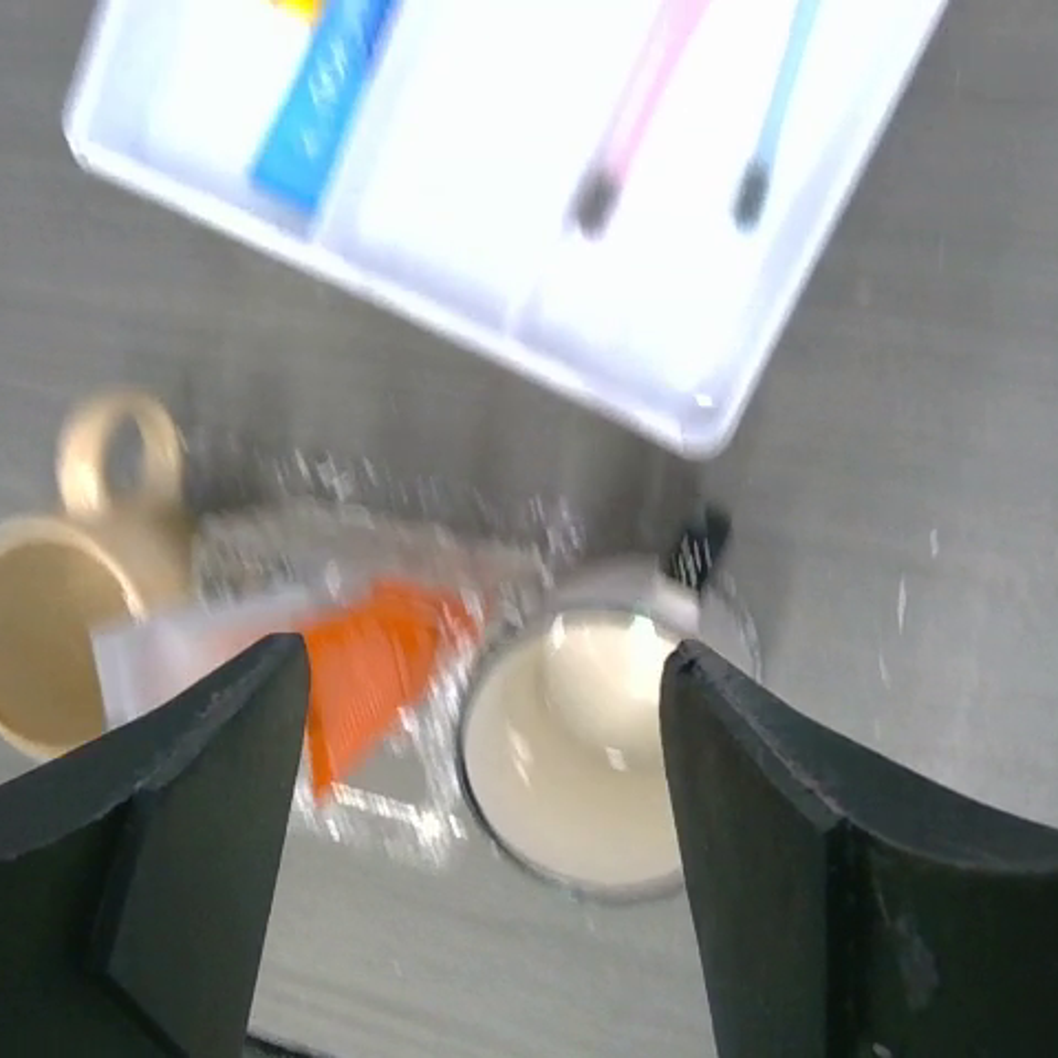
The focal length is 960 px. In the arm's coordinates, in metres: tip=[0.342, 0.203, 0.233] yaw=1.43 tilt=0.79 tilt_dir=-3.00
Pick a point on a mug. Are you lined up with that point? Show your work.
Mug: pixel (69, 571)
Spot straight below the gripper: (641, 520)
Offset right in the image ≈ -0.217 m
Offset up in the image ≈ -0.021 m
Image right, in the arm's axes = (cos(yaw), sin(yaw)) = (cos(1.43), sin(1.43)) = (0.140, 0.990)
Image up, in the arm's axes = (-sin(yaw), cos(yaw)) = (-0.990, 0.140)
Move = offset right · image right + offset up · image up = -0.217 · (0.140, 0.990) + (-0.021) · (-0.990, 0.140) = (-0.010, -0.218) m
New position = tip + move = (0.342, 0.203) + (-0.010, -0.218) = (0.332, -0.015) m
Length of the move = √((-0.010)² + (-0.218)²) = 0.218 m
Lined up (within 0.02 m)? 0.218 ≥ 0.02, so no
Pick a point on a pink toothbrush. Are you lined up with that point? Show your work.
Pink toothbrush: pixel (640, 98)
Spot straight below the gripper: (641, 520)
Offset right in the image ≈ -0.002 m
Offset up in the image ≈ 0.151 m
Image right, in the arm's axes = (cos(yaw), sin(yaw)) = (cos(1.43), sin(1.43)) = (0.140, 0.990)
Image up, in the arm's axes = (-sin(yaw), cos(yaw)) = (-0.990, 0.140)
Move = offset right · image right + offset up · image up = -0.002 · (0.140, 0.990) + 0.151 · (-0.990, 0.140) = (-0.150, 0.019) m
New position = tip + move = (0.342, 0.203) + (-0.150, 0.019) = (0.192, 0.222) m
Length of the move = √((-0.150)² + 0.019²) = 0.151 m
Lined up (within 0.02 m)? 0.151 ≥ 0.02, so no
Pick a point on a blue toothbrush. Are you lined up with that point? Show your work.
Blue toothbrush: pixel (757, 177)
Spot straight below the gripper: (641, 520)
Offset right in the image ≈ 0.038 m
Offset up in the image ≈ 0.122 m
Image right, in the arm's axes = (cos(yaw), sin(yaw)) = (cos(1.43), sin(1.43)) = (0.140, 0.990)
Image up, in the arm's axes = (-sin(yaw), cos(yaw)) = (-0.990, 0.140)
Move = offset right · image right + offset up · image up = 0.038 · (0.140, 0.990) + 0.122 · (-0.990, 0.140) = (-0.115, 0.055) m
New position = tip + move = (0.342, 0.203) + (-0.115, 0.055) = (0.227, 0.258) m
Length of the move = √((-0.115)² + 0.055²) = 0.127 m
Lined up (within 0.02 m)? 0.127 ≥ 0.02, so no
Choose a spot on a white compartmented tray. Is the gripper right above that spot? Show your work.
White compartmented tray: pixel (633, 309)
Spot straight below the gripper: (641, 520)
Offset right in the image ≈ -0.004 m
Offset up in the image ≈ 0.078 m
Image right, in the arm's axes = (cos(yaw), sin(yaw)) = (cos(1.43), sin(1.43)) = (0.140, 0.990)
Image up, in the arm's axes = (-sin(yaw), cos(yaw)) = (-0.990, 0.140)
Move = offset right · image right + offset up · image up = -0.004 · (0.140, 0.990) + 0.078 · (-0.990, 0.140) = (-0.078, 0.007) m
New position = tip + move = (0.342, 0.203) + (-0.078, 0.007) = (0.264, 0.210) m
Length of the move = √((-0.078)² + 0.007²) = 0.078 m
Lined up (within 0.02 m)? 0.078 ≥ 0.02, so no
